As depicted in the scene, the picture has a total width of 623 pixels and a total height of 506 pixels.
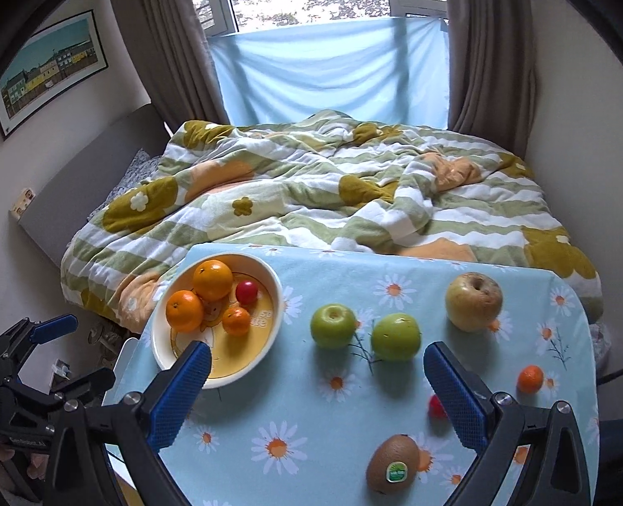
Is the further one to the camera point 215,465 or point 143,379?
point 143,379

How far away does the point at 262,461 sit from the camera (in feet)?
0.658

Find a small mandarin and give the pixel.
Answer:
(530, 379)

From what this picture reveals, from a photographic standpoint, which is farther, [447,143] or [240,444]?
[447,143]

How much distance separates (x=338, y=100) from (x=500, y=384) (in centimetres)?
146.3

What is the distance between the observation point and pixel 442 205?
2.280 ft

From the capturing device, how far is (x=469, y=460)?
0.159 meters

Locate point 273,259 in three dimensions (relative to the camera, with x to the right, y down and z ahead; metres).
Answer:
(-0.058, 0.009, 0.388)

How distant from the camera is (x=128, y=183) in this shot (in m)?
0.997

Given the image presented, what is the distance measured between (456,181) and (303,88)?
1017mm

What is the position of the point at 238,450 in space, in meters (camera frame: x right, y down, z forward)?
(-0.083, 0.217, 0.211)

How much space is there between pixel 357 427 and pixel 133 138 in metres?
1.630

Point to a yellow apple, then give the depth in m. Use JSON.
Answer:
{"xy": [473, 301], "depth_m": 0.225}

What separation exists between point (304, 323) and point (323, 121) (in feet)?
3.461

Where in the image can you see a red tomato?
(436, 407)

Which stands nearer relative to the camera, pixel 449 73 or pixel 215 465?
pixel 215 465

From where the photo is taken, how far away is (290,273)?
36.5 cm

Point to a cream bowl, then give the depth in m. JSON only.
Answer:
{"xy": [274, 296], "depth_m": 0.319}

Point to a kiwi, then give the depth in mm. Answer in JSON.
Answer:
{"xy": [392, 464], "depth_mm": 158}

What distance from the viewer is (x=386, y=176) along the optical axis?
2.578 ft

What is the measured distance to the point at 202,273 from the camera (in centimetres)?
31.8

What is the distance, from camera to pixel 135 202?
0.765 meters
